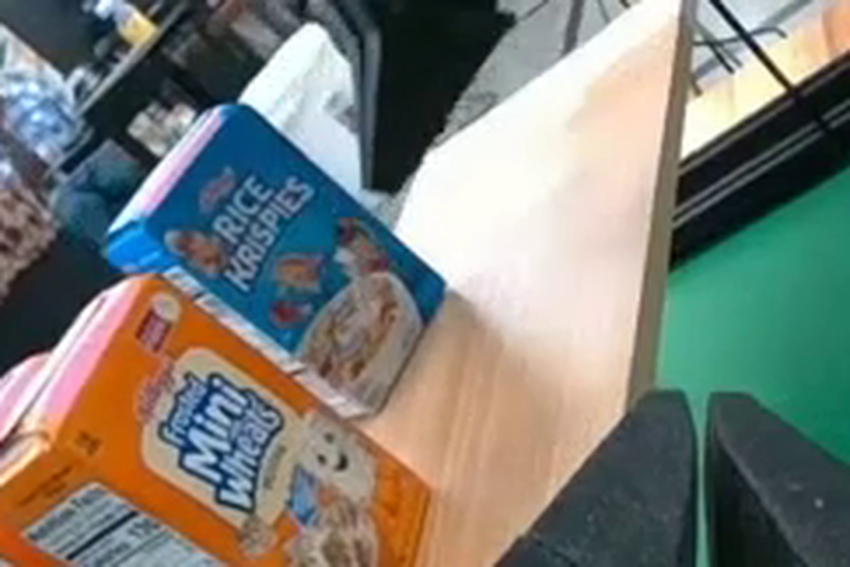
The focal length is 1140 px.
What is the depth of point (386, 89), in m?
0.40
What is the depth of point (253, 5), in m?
4.14
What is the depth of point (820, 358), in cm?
53.8
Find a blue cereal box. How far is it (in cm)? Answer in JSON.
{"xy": [239, 225], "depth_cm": 45.1}
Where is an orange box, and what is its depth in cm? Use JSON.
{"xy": [183, 477], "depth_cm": 31.2}
